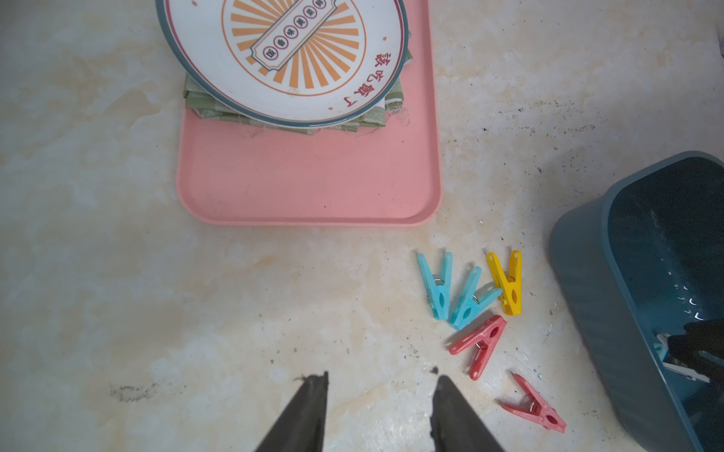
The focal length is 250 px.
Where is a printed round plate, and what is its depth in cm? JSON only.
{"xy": [300, 63], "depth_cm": 22.2}
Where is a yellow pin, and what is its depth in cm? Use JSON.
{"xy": [509, 281], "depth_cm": 23.2}
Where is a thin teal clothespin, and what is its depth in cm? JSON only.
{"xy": [436, 284], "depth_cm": 21.4}
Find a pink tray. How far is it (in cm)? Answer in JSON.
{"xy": [255, 176], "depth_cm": 21.6}
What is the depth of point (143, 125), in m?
0.21
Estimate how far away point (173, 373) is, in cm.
18.4
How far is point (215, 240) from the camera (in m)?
0.20
